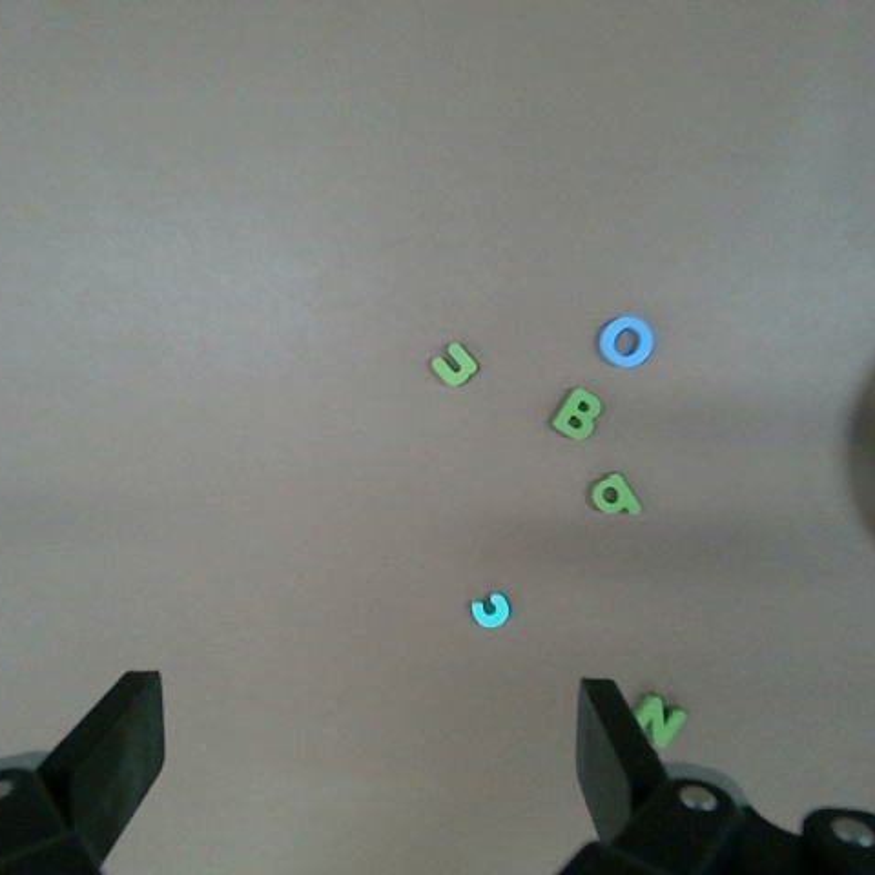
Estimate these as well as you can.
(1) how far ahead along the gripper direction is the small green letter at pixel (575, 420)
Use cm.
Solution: 33.0
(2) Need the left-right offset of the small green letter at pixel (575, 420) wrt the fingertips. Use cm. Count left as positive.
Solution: -12.0
